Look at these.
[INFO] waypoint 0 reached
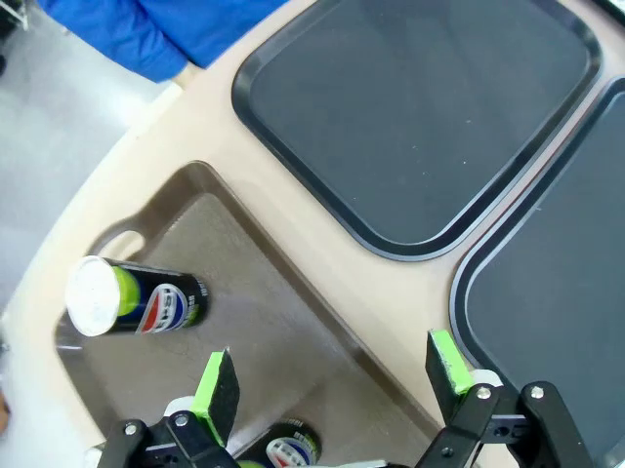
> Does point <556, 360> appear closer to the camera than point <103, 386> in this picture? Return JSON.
{"result": true}
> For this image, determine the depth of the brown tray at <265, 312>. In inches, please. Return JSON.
{"result_in": 11.3}
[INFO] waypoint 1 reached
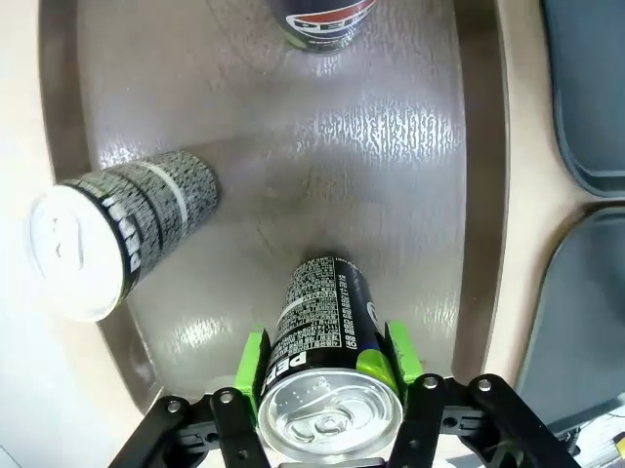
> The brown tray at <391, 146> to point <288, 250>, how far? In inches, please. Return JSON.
{"result_in": 3.6}
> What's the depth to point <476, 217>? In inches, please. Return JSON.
{"result_in": 8.4}
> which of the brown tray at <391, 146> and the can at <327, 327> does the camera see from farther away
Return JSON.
{"result": "brown tray"}
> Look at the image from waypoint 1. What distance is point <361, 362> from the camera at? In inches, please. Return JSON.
{"result_in": 4.4}
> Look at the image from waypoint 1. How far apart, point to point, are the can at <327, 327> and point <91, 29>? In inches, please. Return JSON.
{"result_in": 9.5}
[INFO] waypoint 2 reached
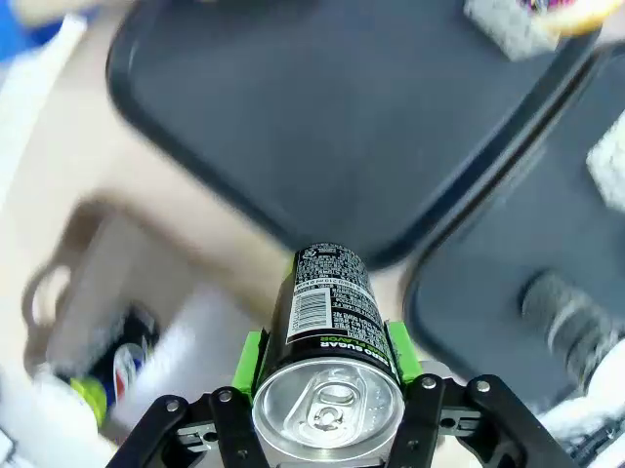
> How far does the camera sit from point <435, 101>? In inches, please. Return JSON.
{"result_in": 8.3}
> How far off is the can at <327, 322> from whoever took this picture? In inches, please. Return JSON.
{"result_in": 4.7}
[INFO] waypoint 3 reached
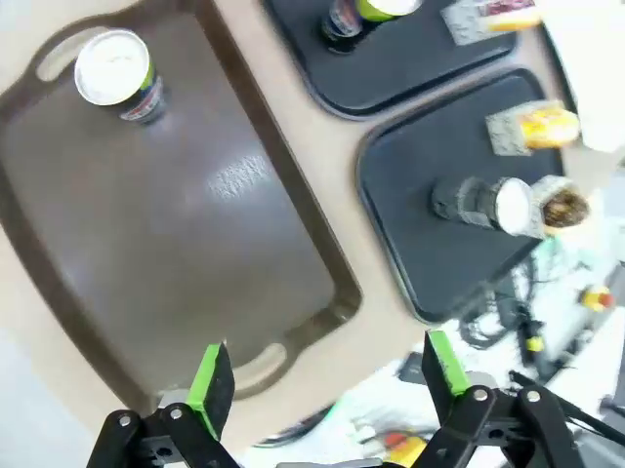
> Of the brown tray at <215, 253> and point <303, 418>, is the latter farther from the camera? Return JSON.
{"result": true}
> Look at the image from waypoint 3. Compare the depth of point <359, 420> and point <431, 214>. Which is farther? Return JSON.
{"result": "point <359, 420>"}
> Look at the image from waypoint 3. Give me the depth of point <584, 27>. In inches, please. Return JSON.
{"result_in": 14.2}
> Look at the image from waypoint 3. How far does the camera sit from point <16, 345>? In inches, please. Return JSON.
{"result_in": 11.5}
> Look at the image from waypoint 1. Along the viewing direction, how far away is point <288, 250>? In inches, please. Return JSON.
{"result_in": 9.0}
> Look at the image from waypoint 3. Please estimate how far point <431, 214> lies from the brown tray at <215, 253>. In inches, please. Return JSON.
{"result_in": 9.8}
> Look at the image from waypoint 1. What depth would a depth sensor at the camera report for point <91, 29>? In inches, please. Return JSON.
{"result_in": 7.0}
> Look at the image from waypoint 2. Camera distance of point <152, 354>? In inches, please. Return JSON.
{"result_in": 11.3}
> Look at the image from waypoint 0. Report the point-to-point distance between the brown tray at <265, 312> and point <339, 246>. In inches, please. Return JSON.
{"result_in": 3.2}
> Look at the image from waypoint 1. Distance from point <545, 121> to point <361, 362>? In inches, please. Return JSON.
{"result_in": 8.0}
